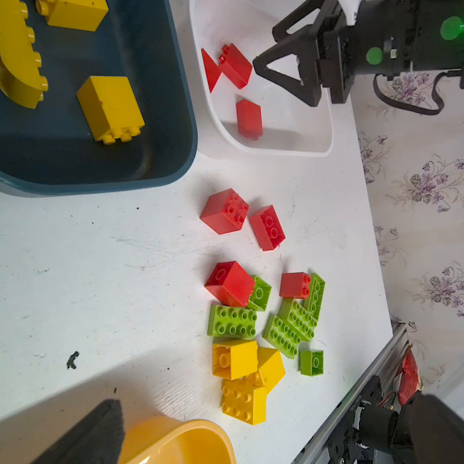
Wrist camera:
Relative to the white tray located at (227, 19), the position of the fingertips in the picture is lower.
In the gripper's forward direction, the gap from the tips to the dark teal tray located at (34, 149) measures 16.9 cm.
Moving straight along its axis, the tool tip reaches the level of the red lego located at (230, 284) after 20.3 cm.
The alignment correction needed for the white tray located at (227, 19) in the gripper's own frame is 5.1 cm to the left and 14.9 cm up.
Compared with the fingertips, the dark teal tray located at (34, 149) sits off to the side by 17.9 cm to the left.
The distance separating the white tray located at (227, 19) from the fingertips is 39.2 cm.
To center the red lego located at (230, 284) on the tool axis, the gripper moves 4.4 cm to the left and 9.2 cm down.
